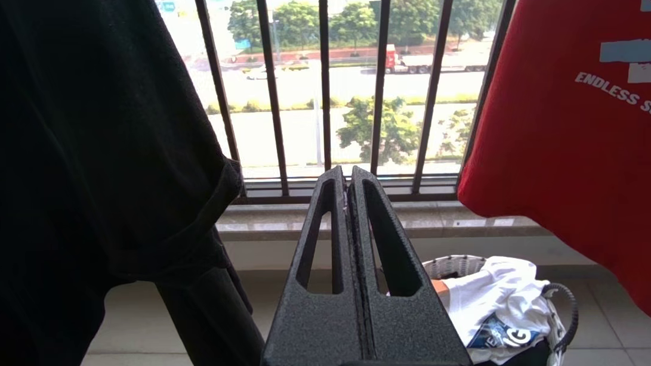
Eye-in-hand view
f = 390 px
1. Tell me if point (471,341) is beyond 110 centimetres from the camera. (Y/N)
N
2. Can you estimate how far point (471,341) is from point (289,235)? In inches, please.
35.1 inches
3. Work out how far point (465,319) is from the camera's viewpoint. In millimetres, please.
804 millimetres
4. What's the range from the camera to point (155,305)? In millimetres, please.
1279 millimetres
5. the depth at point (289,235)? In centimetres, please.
154.0 centimetres
